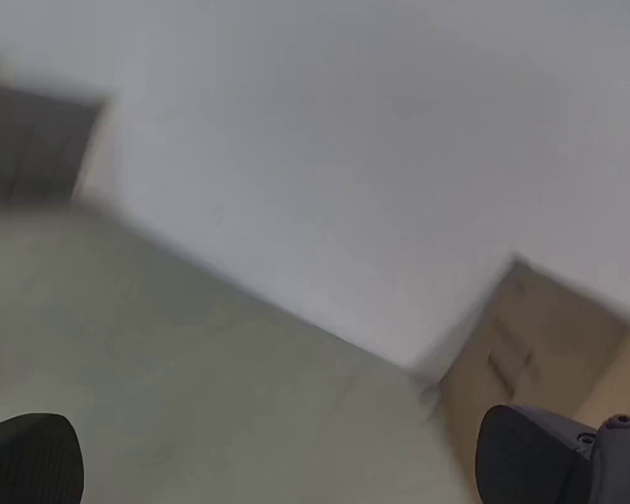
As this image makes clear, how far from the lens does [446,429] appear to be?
783 millimetres

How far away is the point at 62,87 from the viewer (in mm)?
1133

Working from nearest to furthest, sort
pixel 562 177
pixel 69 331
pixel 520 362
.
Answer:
pixel 69 331, pixel 520 362, pixel 562 177

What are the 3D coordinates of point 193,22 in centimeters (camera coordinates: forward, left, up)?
(102.9, 40.3, 80.3)

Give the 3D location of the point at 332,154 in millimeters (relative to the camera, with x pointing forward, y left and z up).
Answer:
(1062, -57, 295)

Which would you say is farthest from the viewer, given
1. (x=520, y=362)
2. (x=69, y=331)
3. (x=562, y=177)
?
(x=562, y=177)

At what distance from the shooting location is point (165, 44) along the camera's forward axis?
1055 mm

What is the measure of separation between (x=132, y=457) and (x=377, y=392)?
610 mm

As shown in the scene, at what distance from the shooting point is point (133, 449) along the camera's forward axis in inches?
16.67

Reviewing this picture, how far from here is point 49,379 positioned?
0.46 m

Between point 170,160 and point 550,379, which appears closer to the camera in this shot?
point 550,379

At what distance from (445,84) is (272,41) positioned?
1.826ft

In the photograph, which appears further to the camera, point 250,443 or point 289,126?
point 289,126

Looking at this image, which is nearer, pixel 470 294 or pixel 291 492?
pixel 291 492

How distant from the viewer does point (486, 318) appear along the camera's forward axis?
1.03 meters

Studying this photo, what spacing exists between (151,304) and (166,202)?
0.46m

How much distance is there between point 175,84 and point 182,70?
2.17 inches

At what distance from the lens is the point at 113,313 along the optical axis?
71.7 cm

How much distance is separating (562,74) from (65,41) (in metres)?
1.89

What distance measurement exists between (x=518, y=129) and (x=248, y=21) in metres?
0.93

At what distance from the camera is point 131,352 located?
62.5 cm

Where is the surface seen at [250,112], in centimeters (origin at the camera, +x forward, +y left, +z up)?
(106.9, 20.0, 44.3)

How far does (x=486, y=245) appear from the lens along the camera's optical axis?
1.05 metres
